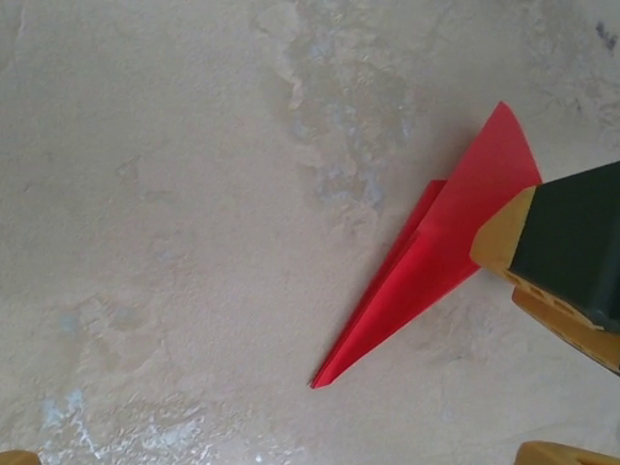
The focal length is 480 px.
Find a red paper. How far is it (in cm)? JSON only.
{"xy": [426, 263], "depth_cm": 25.5}
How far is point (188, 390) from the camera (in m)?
0.197
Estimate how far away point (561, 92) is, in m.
0.336
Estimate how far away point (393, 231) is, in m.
0.254
